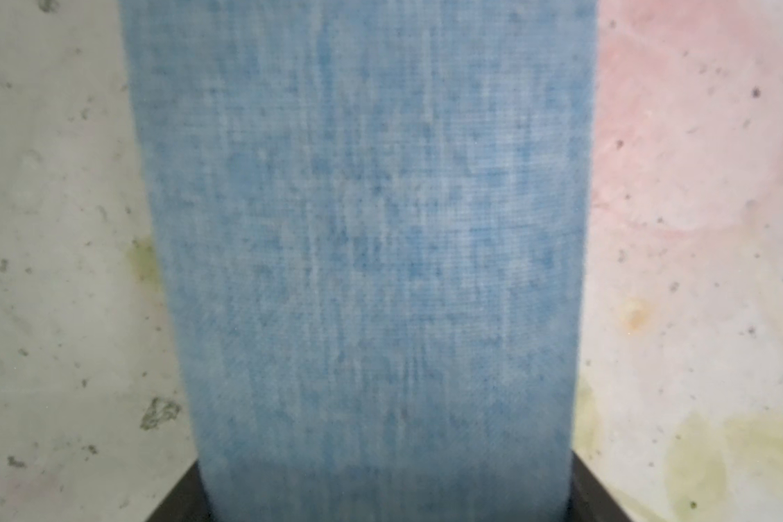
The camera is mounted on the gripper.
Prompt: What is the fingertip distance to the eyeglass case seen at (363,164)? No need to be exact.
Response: about 7 centimetres

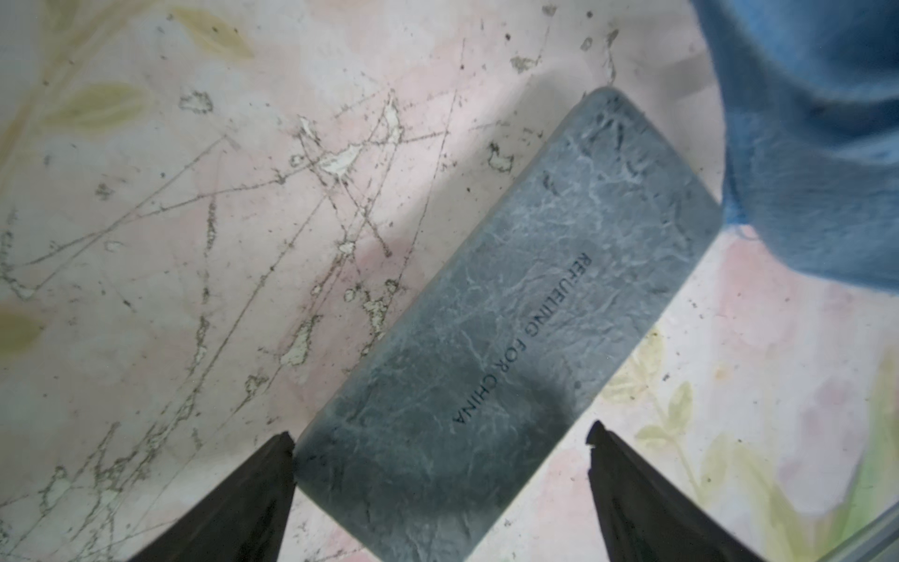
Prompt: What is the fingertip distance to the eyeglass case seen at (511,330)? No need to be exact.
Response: about 4 centimetres

